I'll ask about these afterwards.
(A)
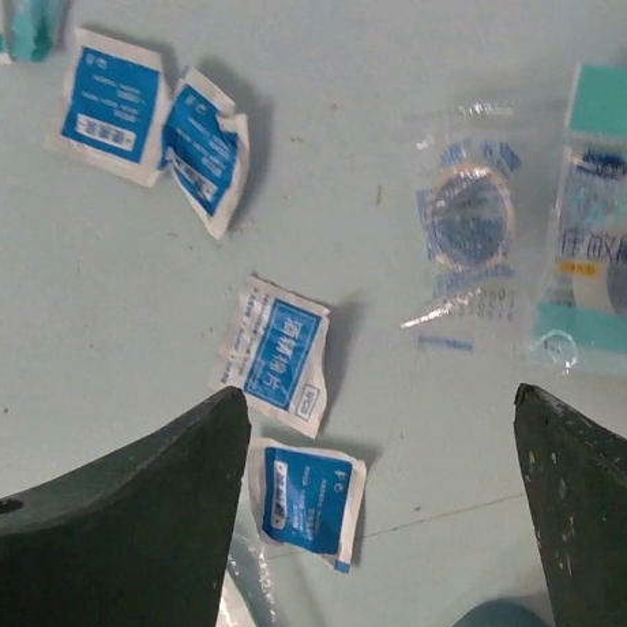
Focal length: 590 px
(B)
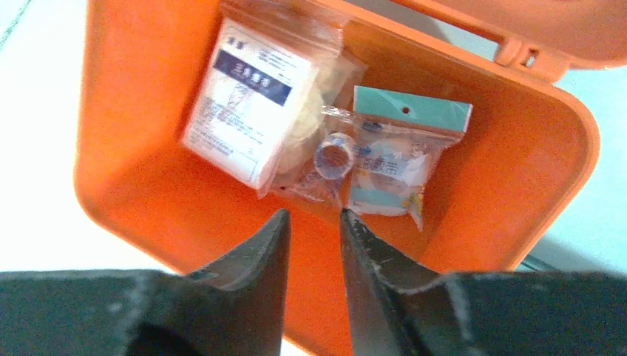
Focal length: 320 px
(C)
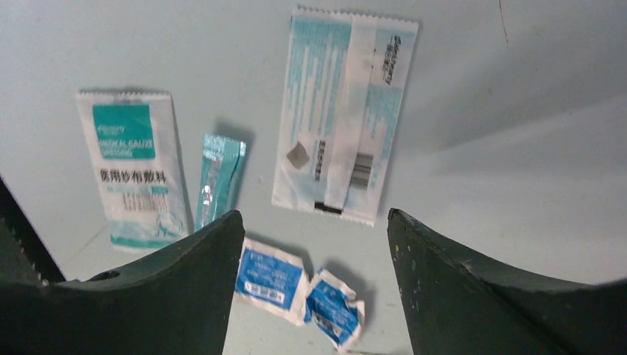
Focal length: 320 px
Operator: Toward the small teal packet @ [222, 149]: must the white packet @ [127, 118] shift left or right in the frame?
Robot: Right
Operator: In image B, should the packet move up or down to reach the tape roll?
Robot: Down
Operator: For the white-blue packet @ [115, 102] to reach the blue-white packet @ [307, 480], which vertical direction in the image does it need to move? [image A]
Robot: Down
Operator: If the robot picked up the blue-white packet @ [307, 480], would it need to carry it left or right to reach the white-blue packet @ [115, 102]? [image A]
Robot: Left
